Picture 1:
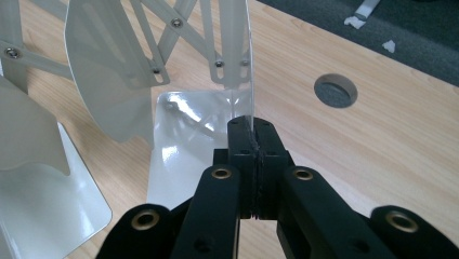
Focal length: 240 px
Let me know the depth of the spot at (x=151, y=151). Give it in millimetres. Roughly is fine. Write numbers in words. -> two hundred forty-three millimetres
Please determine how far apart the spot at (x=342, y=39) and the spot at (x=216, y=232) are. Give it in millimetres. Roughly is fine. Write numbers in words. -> three hundred thirty-two millimetres
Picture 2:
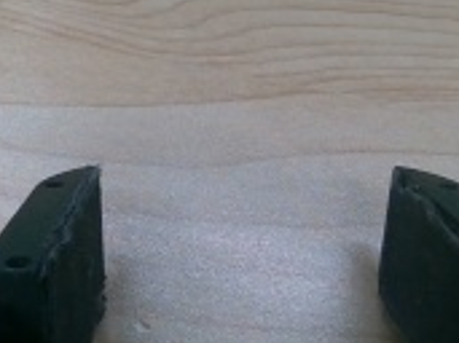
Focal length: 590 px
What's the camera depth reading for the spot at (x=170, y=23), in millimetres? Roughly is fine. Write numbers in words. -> one hundred forty-four millimetres
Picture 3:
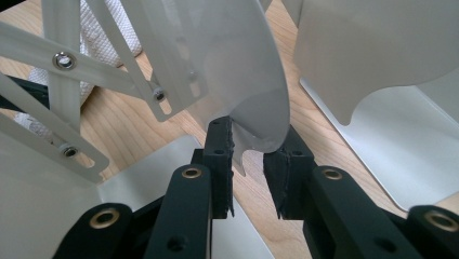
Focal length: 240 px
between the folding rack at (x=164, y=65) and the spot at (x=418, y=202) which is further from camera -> the spot at (x=418, y=202)
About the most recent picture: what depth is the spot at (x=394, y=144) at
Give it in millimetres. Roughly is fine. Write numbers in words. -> one hundred seventy-eight millimetres
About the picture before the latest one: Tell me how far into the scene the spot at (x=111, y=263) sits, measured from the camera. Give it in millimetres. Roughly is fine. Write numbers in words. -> one hundred eleven millimetres
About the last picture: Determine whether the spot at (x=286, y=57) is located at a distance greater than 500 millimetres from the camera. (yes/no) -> no
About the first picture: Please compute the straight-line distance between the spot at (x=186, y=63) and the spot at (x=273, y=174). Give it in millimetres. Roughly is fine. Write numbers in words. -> two hundred forty-six millimetres
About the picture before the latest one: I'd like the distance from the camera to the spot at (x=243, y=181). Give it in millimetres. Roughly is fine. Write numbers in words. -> one hundred twenty-one millimetres
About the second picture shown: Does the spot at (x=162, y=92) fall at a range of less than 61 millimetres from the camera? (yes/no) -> no
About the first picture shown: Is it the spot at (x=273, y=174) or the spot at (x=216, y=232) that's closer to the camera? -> the spot at (x=216, y=232)
